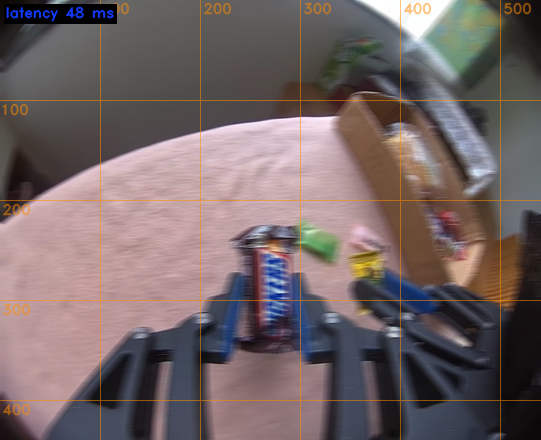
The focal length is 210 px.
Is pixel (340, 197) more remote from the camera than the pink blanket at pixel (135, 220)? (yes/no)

yes

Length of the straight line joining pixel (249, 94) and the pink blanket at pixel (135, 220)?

69 cm

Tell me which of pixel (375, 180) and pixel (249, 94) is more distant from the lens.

pixel (249, 94)

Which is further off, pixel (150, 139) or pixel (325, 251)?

pixel (150, 139)

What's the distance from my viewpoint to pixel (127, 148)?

59 cm

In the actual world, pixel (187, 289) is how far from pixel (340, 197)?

17 cm

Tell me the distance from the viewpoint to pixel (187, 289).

15 cm

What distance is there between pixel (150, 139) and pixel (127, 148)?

9 cm

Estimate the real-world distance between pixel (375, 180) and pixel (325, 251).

11 cm

